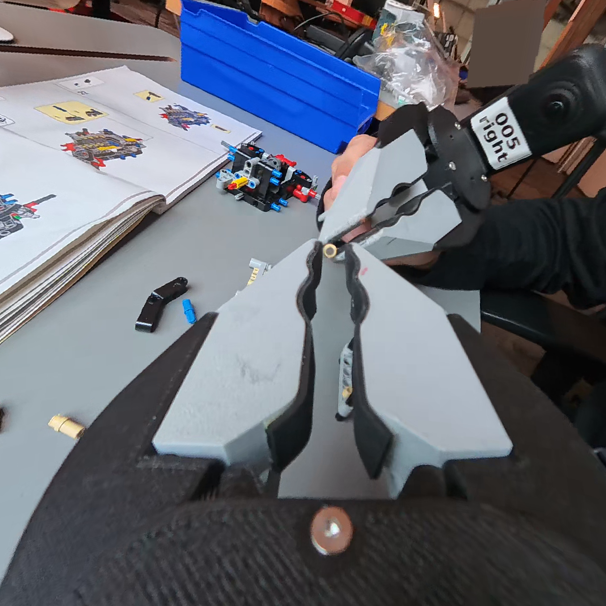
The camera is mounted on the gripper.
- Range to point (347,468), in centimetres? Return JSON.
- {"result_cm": 18.6}
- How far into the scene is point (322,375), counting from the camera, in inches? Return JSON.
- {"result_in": 8.8}
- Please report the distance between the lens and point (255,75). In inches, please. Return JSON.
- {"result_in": 20.0}
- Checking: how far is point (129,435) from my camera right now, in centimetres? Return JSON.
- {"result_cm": 7.1}
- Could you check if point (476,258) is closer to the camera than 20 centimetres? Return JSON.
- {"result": false}
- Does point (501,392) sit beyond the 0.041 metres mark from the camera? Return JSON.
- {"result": true}
